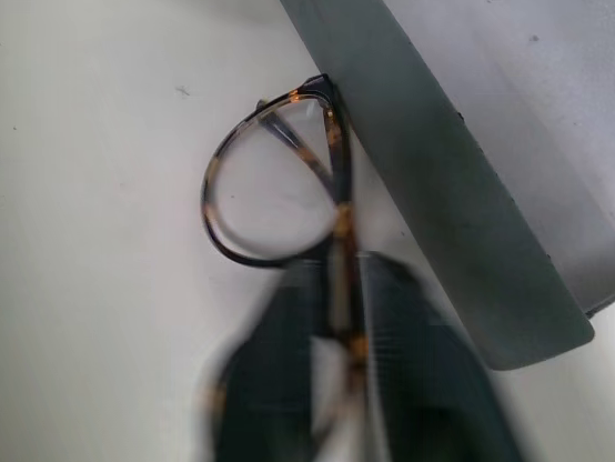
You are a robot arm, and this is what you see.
the spot at (552, 48) distance from viewpoint ... 16 centimetres
3D distance between the spot at (80, 90) and the spot at (552, 48) ... 17 centimetres
the spot at (444, 187) depth estimate ... 11 centimetres
the spot at (410, 77)-the spot at (252, 99) closer to camera ... the spot at (410, 77)
the spot at (444, 187) ↔ the spot at (410, 77) distance ... 3 centimetres
